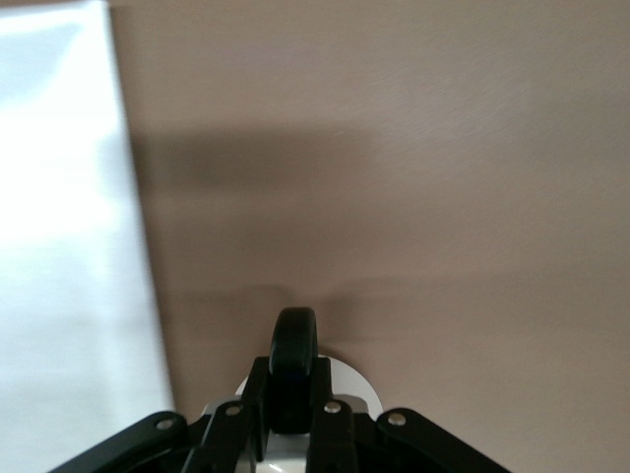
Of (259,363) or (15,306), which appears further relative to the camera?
(15,306)

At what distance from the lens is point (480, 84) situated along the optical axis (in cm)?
17.9

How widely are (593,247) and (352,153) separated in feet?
0.44

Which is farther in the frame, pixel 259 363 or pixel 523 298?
pixel 523 298

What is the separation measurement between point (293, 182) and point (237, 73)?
58 mm

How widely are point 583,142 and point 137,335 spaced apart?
0.838 feet

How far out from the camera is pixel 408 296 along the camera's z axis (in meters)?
0.20

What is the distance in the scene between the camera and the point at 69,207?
0.650 feet

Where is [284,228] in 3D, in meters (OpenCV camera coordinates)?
(-0.017, -0.005, 0.198)

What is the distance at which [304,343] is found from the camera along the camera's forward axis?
0.465 ft

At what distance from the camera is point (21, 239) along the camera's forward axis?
0.666ft

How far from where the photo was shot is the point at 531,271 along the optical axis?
20.0cm

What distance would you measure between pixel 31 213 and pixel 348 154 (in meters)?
0.17

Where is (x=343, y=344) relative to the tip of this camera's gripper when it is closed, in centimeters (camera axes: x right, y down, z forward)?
(2.5, 0.0, 4.9)

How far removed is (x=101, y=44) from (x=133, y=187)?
6.8 centimetres

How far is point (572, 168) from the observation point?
18.7cm

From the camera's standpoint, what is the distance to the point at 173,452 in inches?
4.12

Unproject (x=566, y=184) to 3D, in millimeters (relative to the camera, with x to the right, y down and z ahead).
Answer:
(125, -27, 189)

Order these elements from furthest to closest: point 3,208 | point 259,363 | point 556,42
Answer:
point 3,208 > point 556,42 > point 259,363

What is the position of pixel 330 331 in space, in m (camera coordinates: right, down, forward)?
(0.007, 0.052, 0.211)

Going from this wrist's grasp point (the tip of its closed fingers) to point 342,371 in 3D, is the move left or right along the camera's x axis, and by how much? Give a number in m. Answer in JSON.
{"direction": "right", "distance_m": 0.024}

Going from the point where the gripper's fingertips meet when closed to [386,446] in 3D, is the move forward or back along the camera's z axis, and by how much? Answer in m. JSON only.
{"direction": "back", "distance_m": 0.059}

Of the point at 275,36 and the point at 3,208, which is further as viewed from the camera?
the point at 3,208

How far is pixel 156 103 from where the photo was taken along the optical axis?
0.18 meters

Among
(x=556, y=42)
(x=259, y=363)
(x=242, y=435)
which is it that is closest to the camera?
(x=242, y=435)

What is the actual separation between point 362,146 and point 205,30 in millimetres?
92

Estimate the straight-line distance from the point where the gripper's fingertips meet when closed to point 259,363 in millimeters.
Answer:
20
